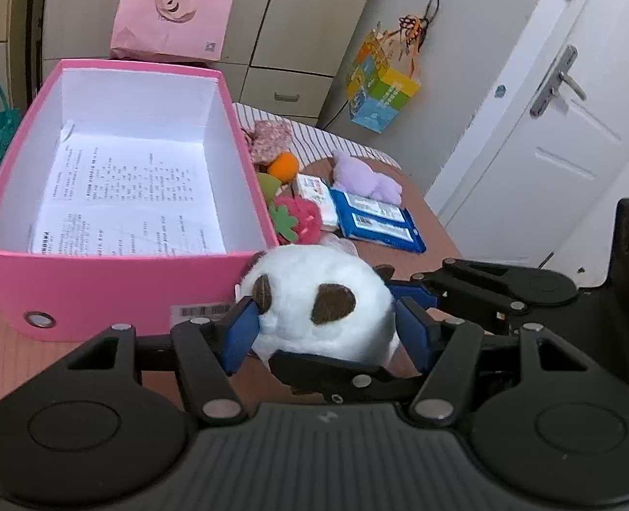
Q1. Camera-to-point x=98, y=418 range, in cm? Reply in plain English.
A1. 5 centimetres, roughly.

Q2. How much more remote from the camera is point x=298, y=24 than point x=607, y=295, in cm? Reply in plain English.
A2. Looks like 87 centimetres.

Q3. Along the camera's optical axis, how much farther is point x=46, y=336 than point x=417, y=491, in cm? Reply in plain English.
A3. About 17 centimetres.

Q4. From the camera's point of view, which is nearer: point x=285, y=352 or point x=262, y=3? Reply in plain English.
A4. Point x=285, y=352 is closer.

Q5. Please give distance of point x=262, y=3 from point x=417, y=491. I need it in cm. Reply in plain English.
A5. roughly 119 centimetres

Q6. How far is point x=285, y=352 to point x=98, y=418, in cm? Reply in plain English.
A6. Around 11 centimetres.

